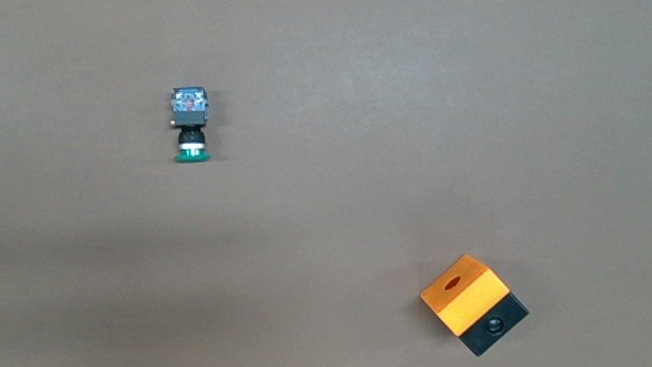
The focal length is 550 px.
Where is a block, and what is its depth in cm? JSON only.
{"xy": [469, 298], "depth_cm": 56.3}
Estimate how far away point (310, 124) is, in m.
0.616
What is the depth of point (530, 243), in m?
0.630
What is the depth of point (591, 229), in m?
0.626
